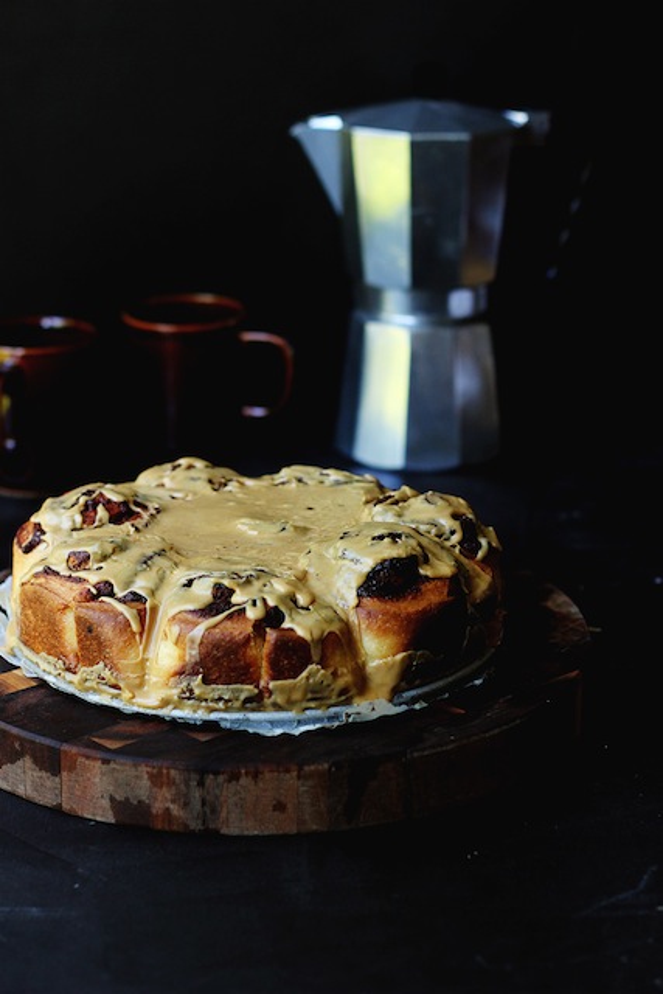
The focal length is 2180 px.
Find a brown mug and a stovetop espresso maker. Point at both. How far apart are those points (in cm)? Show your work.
Brown mug: pixel (202, 371), depth ≈ 126.9 cm
Stovetop espresso maker: pixel (418, 274), depth ≈ 126.2 cm
Difference across the image ≈ 13.7 cm
Depth difference = 126.9 − 126.2 = 0.7 cm
Distance = √(difference across the image² + depth difference²) = √(13.7² + 0.7²) = 13.7 cm
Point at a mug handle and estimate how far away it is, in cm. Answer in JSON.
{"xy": [286, 370], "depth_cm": 131.6}
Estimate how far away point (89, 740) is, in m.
0.92
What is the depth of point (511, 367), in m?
1.46
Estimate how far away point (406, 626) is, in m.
0.94
